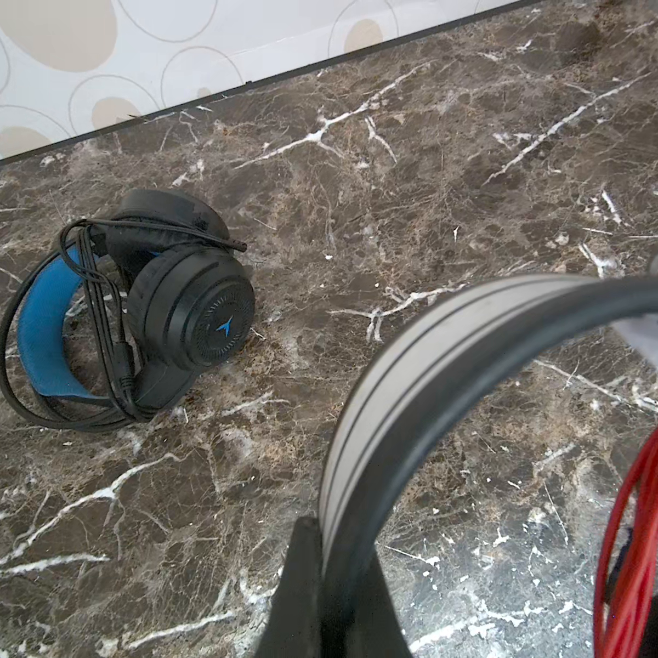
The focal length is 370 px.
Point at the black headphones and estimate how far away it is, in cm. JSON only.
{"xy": [185, 309], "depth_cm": 26.2}
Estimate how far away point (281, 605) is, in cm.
6.4
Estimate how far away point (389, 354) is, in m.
0.088
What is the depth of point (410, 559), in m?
0.293
